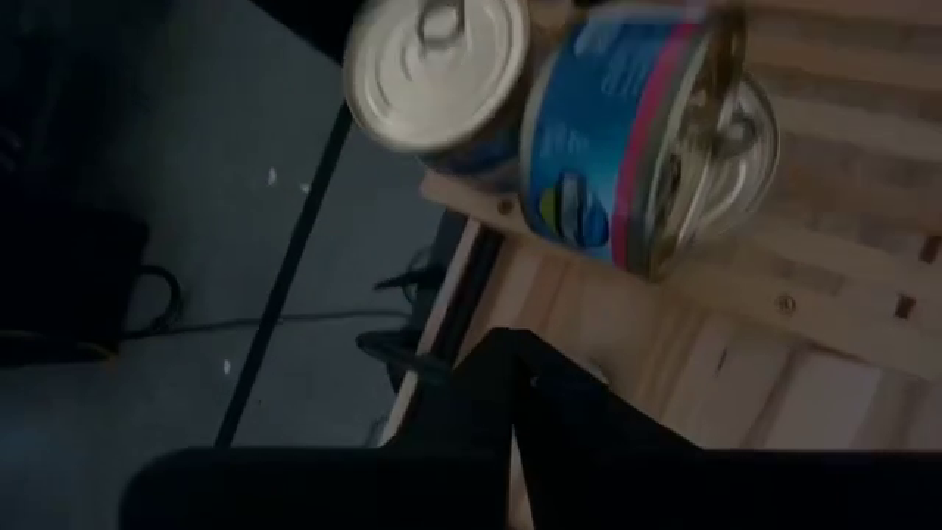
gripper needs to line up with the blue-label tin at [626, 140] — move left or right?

right

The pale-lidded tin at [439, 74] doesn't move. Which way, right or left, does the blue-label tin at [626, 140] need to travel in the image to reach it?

left

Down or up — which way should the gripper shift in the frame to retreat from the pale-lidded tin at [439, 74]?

down

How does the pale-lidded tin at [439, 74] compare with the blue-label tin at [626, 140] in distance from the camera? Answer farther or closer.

farther

